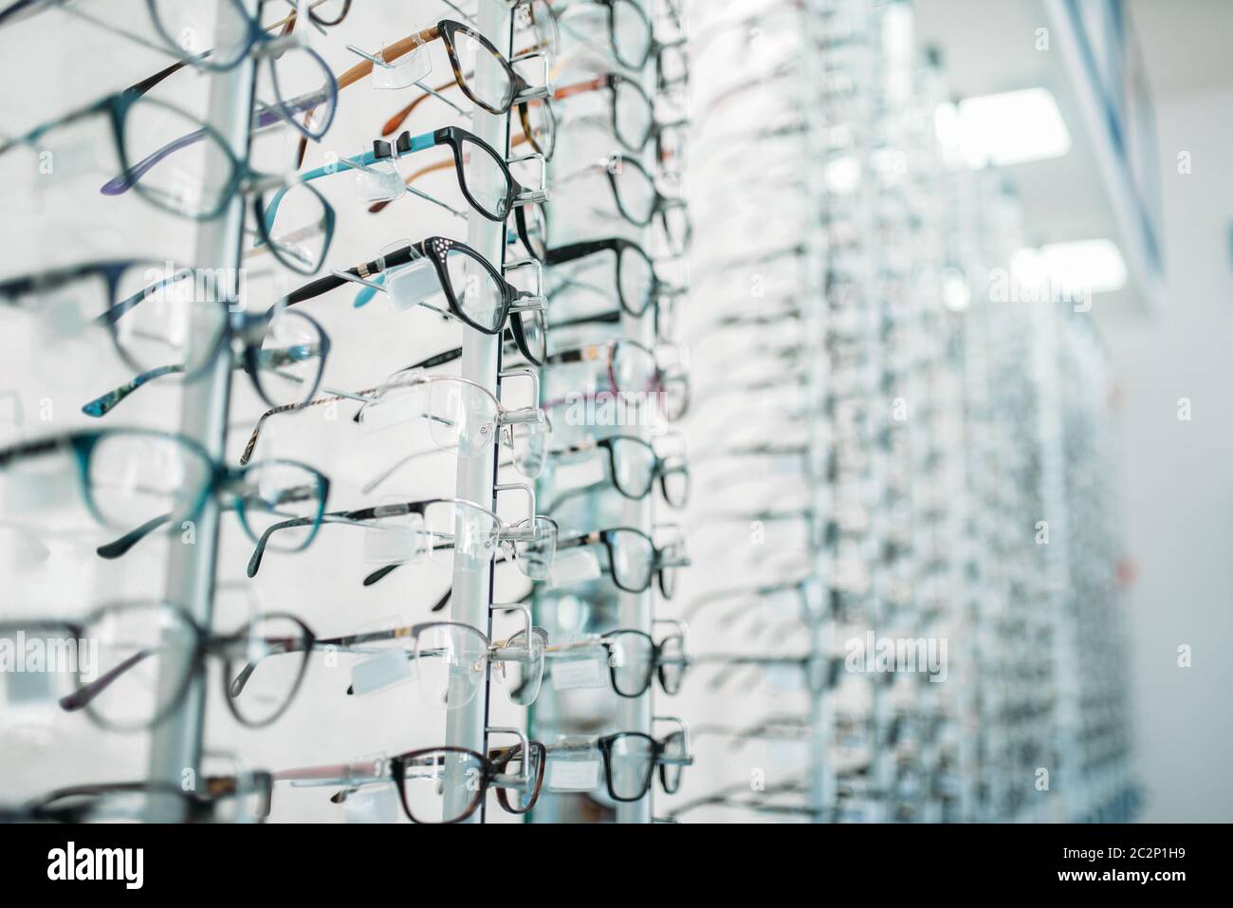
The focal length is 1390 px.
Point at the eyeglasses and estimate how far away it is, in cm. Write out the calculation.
Location: (445, 416)
Endpoints: (263, 414), (549, 428)
Span in the image = sqrt((549 - 263)^2 + (428 - 414)^2) = 286 px
Physical span ≈ 11.7 cm
Depth = focal length * physical span / span in the image = 1390 * 11.7 / 286 = 56.9 cm
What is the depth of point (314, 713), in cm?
66.1
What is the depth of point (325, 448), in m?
0.672
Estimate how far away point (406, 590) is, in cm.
73.8
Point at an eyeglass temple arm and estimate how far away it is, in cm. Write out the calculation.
Location: (202, 56)
Endpoints: (124, 91), (295, 19)
Span in the image = sqrt((295 - 124)^2 + (91 - 19)^2) = 186 px
Physical span ≈ 7.4 cm
Depth = focal length * physical span / span in the image = 1390 * 7.4 / 186 = 55.3 cm
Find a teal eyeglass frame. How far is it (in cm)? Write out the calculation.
Location: (418, 146)
Endpoints: (275, 193), (543, 193)
Span in the image = 543 - 275 = 268 px
Physical span ≈ 11.0 cm
Depth = focal length * physical span / span in the image = 1390 * 11.0 / 268 = 57.1 cm
